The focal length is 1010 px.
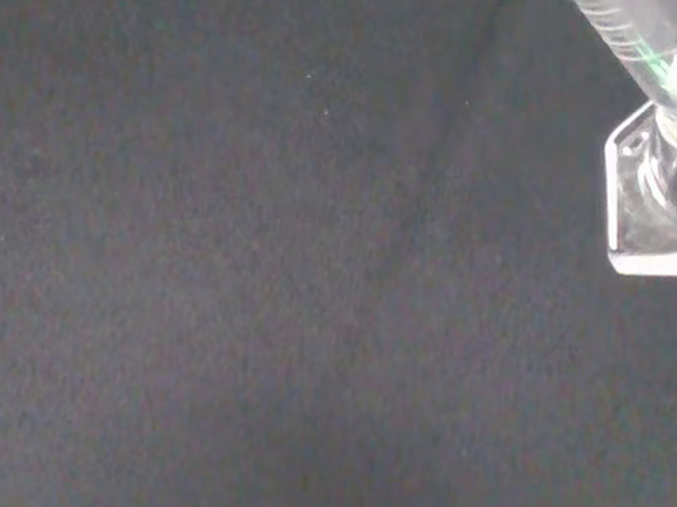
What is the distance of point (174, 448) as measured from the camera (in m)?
0.341

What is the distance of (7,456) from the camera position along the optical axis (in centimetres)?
32.3

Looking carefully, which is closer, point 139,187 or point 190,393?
point 139,187

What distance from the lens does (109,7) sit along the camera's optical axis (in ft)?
0.926

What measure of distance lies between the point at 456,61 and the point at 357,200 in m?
0.054

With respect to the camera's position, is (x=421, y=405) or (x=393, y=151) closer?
(x=393, y=151)

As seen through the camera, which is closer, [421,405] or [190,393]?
[190,393]

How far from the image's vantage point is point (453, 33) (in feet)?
1.040

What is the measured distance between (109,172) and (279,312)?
75 millimetres

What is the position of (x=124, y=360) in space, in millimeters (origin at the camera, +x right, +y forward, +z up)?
(-69, 323, -35)

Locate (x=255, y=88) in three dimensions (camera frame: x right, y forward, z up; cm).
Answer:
(-2.5, 30.4, 5.0)

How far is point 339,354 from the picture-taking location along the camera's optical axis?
1.139ft

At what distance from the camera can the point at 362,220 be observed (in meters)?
0.331

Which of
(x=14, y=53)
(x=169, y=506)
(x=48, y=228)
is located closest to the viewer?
(x=14, y=53)

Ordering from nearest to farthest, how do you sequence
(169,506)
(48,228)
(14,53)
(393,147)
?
(14,53) → (48,228) → (393,147) → (169,506)

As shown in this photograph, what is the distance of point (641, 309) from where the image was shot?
379 mm

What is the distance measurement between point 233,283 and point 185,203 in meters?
0.032

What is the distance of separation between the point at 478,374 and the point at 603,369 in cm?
5.1

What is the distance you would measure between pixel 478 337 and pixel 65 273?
0.147 meters

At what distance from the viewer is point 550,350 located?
0.374 metres

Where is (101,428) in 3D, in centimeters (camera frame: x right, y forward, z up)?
(-7.8, 33.0, -5.8)

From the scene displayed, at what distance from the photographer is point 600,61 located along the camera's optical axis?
336mm

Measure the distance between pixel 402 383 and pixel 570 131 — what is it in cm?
10.4
